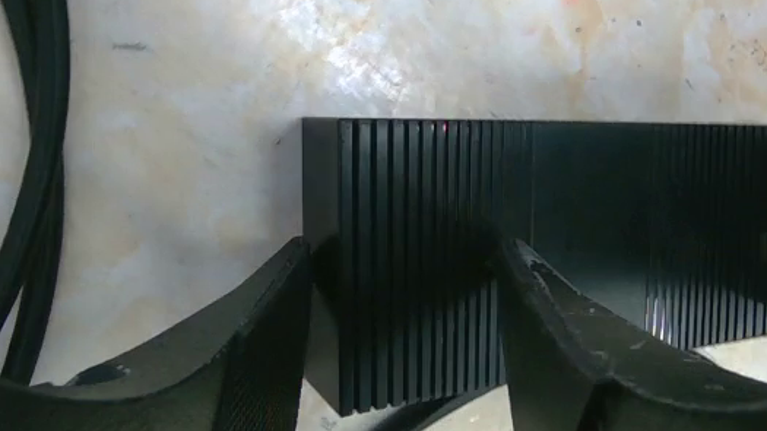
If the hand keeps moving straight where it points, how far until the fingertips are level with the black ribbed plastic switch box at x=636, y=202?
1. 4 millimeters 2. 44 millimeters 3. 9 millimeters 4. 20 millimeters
4
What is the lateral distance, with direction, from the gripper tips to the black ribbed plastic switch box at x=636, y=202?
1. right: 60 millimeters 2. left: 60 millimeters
1
